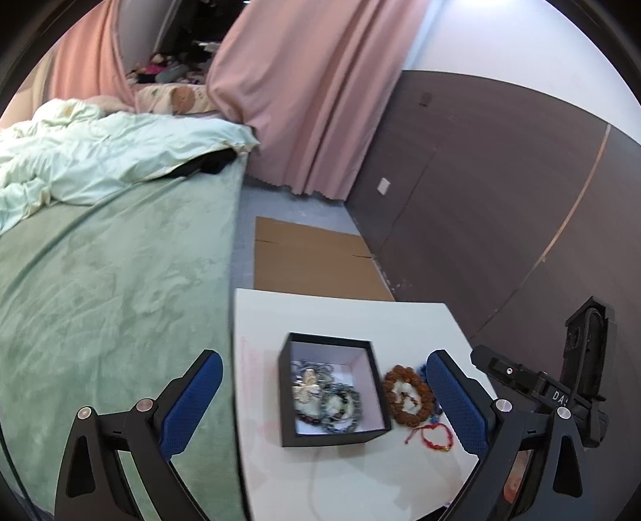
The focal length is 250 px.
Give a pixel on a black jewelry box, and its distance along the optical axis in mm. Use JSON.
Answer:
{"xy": [332, 393], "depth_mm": 271}

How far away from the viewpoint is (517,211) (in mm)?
655

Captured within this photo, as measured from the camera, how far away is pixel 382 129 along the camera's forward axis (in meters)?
1.548

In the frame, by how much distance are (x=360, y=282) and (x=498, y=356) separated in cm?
111.3

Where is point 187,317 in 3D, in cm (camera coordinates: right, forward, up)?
(-18.0, 29.6, -7.4)

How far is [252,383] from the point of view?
258 millimetres

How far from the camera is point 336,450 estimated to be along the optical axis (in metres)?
0.222

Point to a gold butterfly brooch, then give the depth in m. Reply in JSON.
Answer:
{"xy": [306, 390], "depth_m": 0.266}

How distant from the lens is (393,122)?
4.725 ft

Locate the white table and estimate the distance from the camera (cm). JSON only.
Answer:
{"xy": [361, 317], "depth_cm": 41.1}

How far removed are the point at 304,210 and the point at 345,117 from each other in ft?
2.303

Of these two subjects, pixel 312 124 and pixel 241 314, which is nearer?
pixel 241 314

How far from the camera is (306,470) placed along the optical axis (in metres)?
0.193

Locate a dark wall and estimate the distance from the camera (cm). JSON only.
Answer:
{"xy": [483, 199], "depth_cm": 80.1}

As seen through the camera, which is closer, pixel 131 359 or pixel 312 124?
pixel 131 359

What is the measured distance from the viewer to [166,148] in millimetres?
560

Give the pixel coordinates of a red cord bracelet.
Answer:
(435,437)

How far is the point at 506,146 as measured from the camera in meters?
0.688

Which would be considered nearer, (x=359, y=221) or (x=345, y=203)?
(x=359, y=221)

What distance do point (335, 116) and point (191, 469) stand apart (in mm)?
1725

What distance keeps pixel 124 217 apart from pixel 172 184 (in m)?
0.184

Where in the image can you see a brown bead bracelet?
(408, 395)

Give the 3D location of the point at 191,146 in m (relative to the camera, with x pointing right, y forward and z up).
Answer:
(-0.377, 0.612, 0.342)
